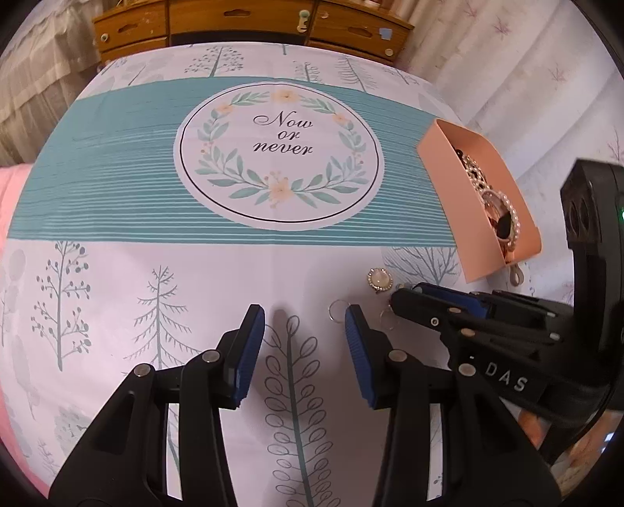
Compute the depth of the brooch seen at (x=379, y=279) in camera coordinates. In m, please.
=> 0.17 m.
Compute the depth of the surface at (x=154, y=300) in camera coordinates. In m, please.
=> 0.13 m.
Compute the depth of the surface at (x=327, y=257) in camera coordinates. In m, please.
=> 0.17 m.
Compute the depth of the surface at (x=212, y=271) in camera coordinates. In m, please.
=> 0.15 m.
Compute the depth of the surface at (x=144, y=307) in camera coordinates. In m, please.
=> 0.13 m.
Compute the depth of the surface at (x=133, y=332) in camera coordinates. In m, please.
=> 0.12 m.
